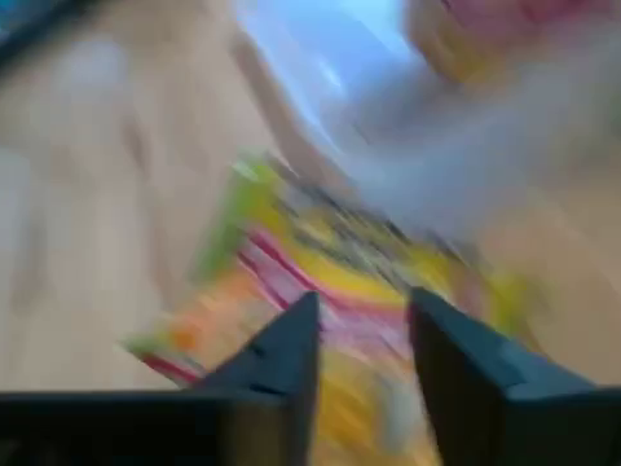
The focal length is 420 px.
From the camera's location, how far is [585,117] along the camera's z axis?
19.6cm

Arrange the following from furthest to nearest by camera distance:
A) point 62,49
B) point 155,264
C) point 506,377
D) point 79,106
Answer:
point 62,49
point 79,106
point 155,264
point 506,377

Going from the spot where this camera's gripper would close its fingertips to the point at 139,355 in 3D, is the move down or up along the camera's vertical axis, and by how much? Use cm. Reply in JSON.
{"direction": "down", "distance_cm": 5.0}

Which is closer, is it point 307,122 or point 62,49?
point 307,122

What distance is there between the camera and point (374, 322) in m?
0.190

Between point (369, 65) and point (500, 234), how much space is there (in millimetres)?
153

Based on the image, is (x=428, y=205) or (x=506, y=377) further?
(x=428, y=205)

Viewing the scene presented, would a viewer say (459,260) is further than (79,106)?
No

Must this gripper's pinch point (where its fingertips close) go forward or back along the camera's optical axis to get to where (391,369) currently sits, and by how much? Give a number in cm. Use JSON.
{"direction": "forward", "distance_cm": 6.8}

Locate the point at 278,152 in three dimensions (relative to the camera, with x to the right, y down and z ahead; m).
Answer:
(-0.020, -0.053, 0.276)

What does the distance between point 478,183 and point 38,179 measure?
1.269ft

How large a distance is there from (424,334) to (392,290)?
109mm

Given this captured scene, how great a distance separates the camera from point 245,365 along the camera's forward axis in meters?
0.066

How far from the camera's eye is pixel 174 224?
28.4cm

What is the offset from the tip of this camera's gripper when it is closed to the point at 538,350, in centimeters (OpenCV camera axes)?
(7.2, 2.6, 4.8)

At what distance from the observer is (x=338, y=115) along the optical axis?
0.268 meters

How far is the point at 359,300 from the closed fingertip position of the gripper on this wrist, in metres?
0.090

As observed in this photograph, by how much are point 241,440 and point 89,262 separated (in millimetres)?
304

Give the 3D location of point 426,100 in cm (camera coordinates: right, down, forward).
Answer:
(6.8, -7.8, 24.3)

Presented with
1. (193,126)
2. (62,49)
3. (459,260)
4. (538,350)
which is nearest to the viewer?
(538,350)

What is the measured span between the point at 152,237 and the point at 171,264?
0.033 meters

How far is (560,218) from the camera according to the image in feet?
0.583

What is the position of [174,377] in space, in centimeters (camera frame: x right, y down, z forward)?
(-7.1, 7.5, 22.1)

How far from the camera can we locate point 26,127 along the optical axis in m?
0.469

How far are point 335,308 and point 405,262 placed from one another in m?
0.040

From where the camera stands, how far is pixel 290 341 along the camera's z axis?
2.93 inches

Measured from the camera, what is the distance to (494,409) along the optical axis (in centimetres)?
5.9
